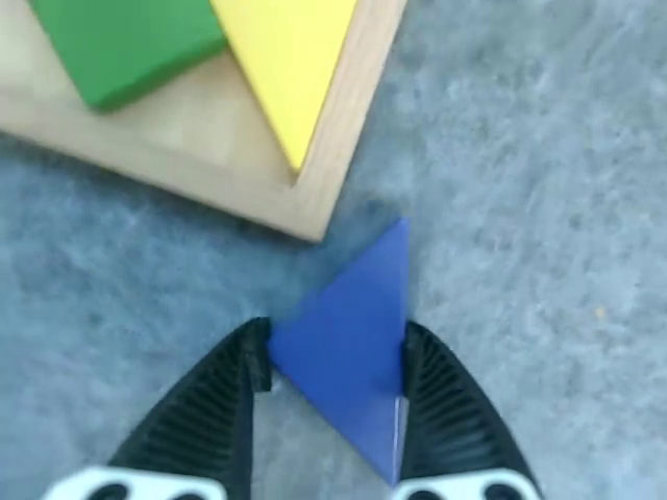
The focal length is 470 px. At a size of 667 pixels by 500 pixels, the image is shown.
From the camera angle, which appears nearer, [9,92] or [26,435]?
[9,92]

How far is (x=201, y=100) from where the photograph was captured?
0.110 m

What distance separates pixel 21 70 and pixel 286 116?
6.5cm

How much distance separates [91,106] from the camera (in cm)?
10.6

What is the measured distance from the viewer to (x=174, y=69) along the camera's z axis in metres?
0.106

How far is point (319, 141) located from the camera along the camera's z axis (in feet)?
0.347

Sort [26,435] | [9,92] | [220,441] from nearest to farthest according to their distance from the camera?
[220,441] → [9,92] → [26,435]

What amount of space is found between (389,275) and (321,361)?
26mm

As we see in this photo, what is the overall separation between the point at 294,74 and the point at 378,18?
0.071 ft

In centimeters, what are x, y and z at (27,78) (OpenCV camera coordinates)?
(-7.5, -4.1, 11.1)

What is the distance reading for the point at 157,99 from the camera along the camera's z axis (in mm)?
110

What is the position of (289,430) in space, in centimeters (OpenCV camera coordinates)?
(-1.5, 4.8, 12.5)

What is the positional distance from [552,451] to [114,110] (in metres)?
0.139

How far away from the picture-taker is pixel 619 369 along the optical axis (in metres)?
0.121

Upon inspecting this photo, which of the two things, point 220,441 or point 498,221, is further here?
point 498,221

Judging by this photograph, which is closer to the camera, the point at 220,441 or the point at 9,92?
the point at 220,441

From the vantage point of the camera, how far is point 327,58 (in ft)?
0.336

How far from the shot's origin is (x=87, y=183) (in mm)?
117

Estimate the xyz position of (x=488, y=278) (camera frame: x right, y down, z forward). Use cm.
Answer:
(3.6, 0.7, 11.8)

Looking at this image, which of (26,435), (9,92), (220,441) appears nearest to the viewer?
(220,441)

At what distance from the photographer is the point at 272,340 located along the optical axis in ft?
0.369

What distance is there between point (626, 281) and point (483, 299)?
3.6cm

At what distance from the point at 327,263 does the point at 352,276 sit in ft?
0.037
